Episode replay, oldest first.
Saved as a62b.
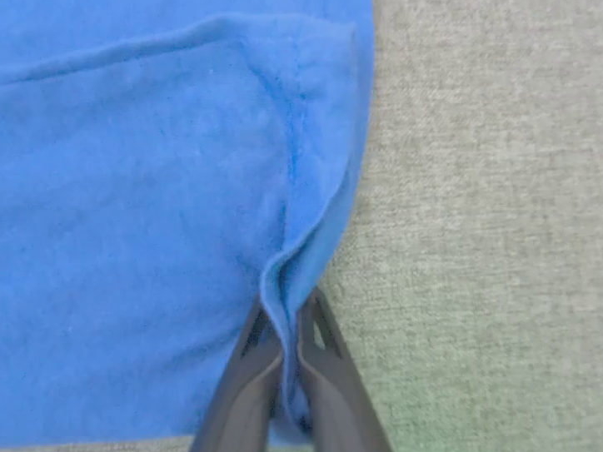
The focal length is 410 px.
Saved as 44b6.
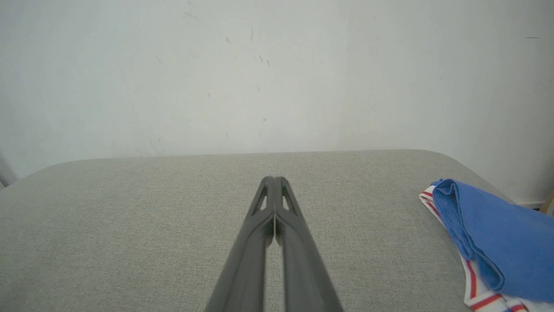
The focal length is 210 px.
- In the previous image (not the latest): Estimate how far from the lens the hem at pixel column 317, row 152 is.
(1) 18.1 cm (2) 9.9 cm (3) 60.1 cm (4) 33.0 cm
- (2)
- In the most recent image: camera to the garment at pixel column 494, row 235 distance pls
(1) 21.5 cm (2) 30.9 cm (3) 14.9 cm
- (1)
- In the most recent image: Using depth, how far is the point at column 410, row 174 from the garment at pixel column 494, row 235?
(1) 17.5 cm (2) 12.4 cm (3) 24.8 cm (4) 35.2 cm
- (1)
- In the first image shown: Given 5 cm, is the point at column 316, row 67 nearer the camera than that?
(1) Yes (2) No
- (2)
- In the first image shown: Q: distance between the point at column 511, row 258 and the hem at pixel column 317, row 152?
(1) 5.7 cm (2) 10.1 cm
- (1)
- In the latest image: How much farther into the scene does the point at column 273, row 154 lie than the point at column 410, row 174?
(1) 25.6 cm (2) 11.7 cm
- (2)
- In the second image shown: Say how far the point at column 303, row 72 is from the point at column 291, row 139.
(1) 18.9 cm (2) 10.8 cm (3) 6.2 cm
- (1)
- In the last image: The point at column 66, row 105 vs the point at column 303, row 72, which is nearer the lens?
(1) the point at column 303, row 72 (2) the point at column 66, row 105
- (1)
